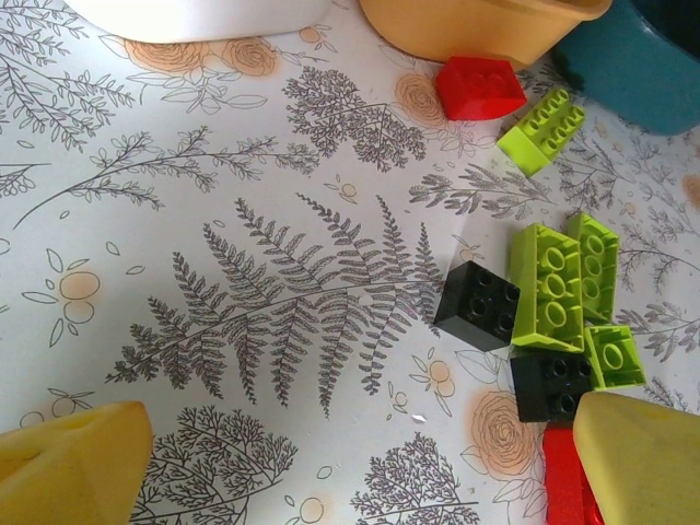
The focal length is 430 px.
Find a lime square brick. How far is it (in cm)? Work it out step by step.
Location: (533, 142)
Edges: (527, 114), (560, 149)
Apparent span = √((560 - 527)² + (149 - 114)²) = 48 px
True span ≈ 3.0 cm
Depth = focal length × true span / apparent span = 430 × 3.0 / 48 = 26.9 cm
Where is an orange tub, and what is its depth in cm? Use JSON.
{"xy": [516, 32], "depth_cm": 25.2}
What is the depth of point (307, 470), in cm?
16.5
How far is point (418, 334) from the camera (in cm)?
20.5
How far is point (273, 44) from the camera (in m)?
0.235
